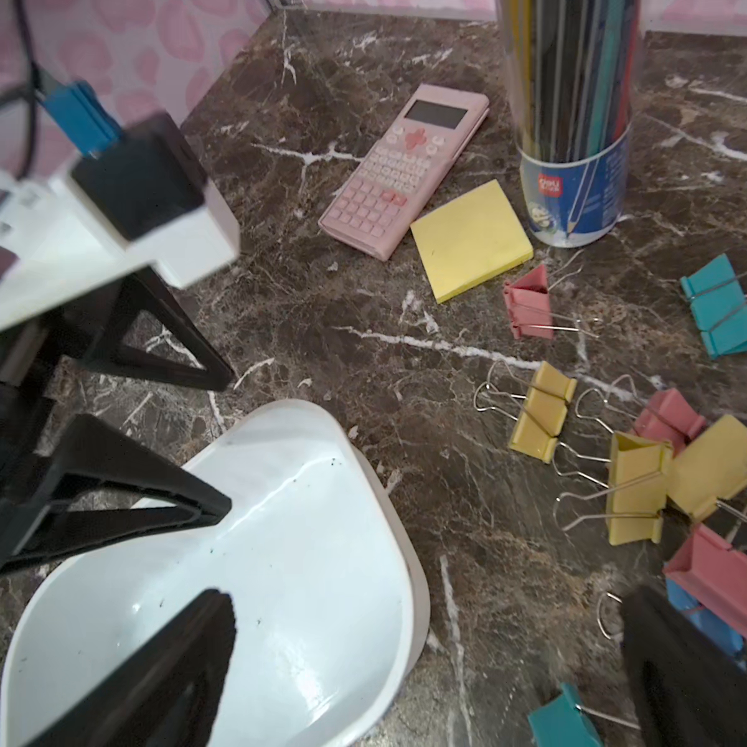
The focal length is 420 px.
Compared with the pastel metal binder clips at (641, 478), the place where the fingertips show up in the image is lower.
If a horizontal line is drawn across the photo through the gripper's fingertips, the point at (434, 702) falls below it.
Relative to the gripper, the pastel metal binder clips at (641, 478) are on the right.
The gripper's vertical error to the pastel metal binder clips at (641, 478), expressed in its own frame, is 1.7 inches down.
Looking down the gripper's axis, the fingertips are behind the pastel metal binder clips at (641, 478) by 3.9 inches.
